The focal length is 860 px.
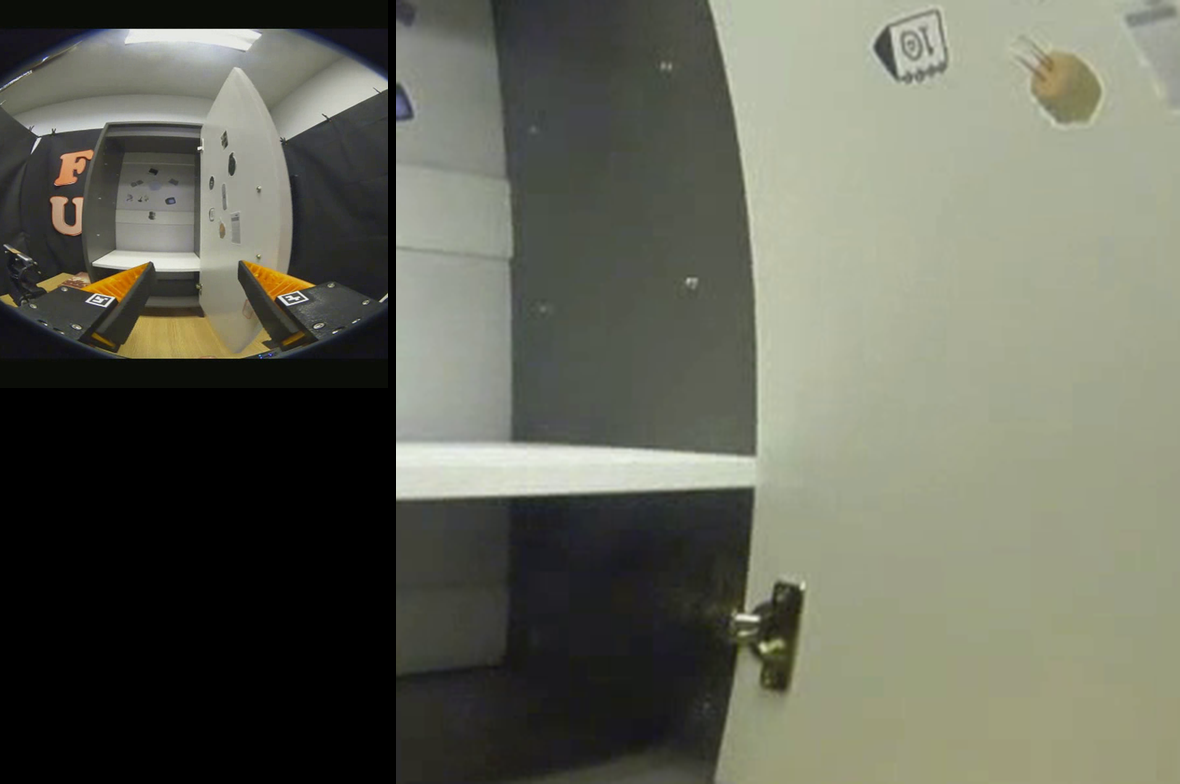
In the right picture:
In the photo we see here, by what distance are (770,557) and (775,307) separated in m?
0.144

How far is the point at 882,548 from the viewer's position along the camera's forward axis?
15.67 inches

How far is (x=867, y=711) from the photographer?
0.387m

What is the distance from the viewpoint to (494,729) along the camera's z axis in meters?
0.471

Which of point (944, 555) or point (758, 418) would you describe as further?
point (758, 418)

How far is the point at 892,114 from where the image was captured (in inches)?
15.80

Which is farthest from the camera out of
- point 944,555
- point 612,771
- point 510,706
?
point 510,706

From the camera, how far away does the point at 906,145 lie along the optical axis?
0.398 m

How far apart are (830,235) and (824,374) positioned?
77mm

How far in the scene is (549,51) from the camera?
2.022 ft

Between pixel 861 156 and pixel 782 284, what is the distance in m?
0.090

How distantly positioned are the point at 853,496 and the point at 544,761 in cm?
24.4

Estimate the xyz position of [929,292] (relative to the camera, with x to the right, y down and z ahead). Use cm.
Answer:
(7.1, -5.1, 39.1)

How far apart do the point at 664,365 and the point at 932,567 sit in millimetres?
235

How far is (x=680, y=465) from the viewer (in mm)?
400

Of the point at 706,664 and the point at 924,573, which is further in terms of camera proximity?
the point at 706,664

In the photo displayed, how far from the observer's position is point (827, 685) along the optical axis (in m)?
0.405

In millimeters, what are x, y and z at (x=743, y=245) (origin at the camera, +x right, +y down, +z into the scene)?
(-21, -92, 482)

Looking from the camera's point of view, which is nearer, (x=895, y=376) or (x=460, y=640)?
(x=895, y=376)

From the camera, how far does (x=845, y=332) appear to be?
0.424 meters

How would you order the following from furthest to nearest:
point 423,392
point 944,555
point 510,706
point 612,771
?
point 423,392
point 510,706
point 612,771
point 944,555

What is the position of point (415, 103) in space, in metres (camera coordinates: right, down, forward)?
(-0.270, -0.270, 0.605)

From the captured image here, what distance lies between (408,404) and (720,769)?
0.371m
